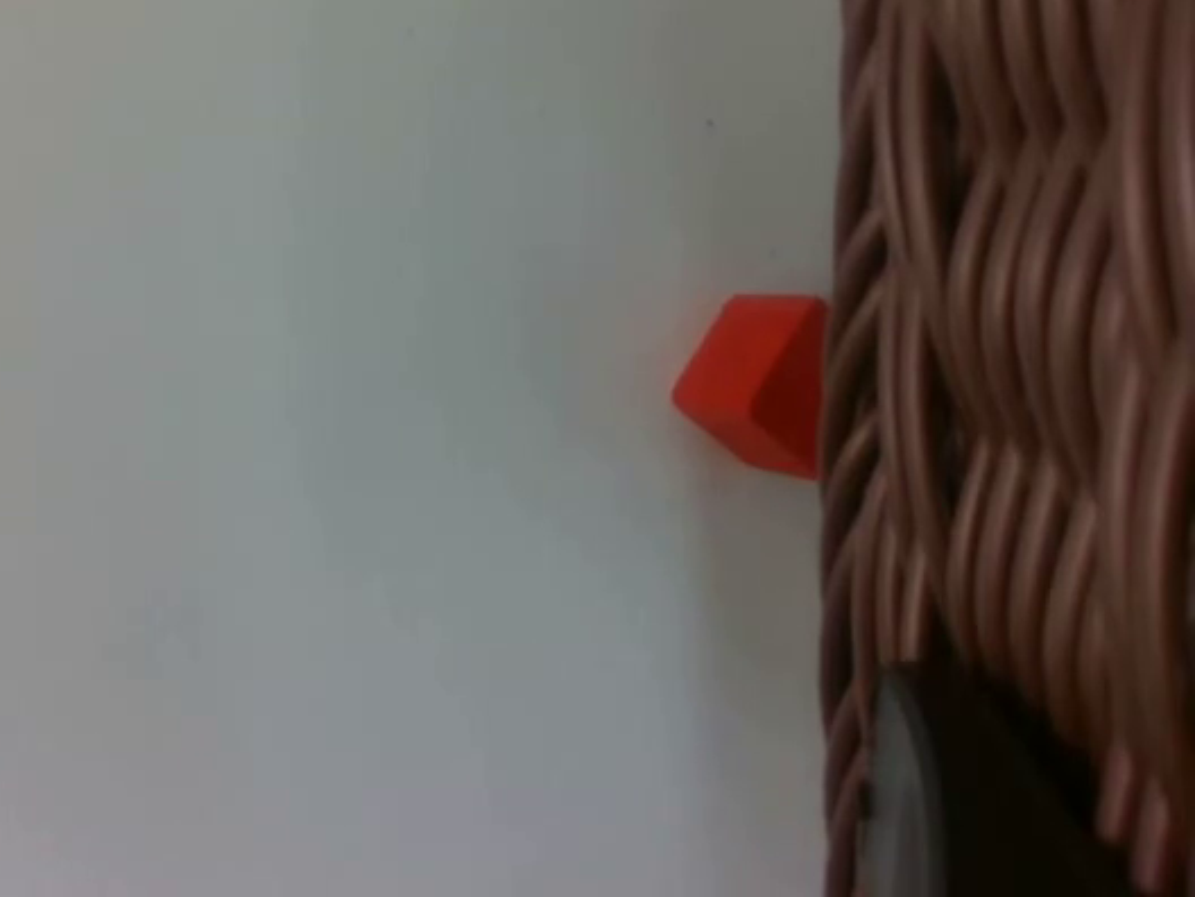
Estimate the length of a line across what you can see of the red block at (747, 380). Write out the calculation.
Physical size ≈ 3.8 cm
Opposite edges: (744, 462), (751, 295)
Size in pixels = sqrt((751 - 744)^2 + (462 - 295)^2) = 167 px
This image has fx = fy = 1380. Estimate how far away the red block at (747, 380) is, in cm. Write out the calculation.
Depth = focal length * physical size / size in pixels = 1380 * 3.8 / 167 = 31.4 cm
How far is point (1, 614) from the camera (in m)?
0.26
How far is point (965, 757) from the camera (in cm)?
12.2
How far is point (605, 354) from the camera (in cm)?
31.0
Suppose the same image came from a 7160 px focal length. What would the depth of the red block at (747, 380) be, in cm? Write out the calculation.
Depth = focal length * physical size / size in pixels = 7160 * 3.8 / 167 = 162.9 cm
